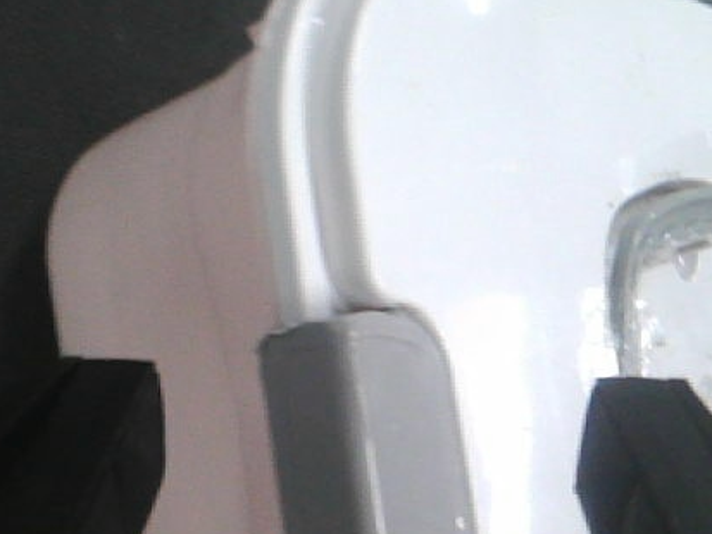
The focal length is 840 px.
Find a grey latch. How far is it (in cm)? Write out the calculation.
Pixel: (359, 393)
Edge pixels: (284, 511), (468, 484)
Apparent size = √((468 - 284)² + (511 - 484)²) = 186 px
Actual size ≈ 3.7 cm
Distance = focal length × actual size / apparent size = 840 × 3.7 / 186 = 16.7 cm
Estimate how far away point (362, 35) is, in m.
0.172
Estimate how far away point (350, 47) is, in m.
0.170
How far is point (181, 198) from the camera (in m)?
0.222
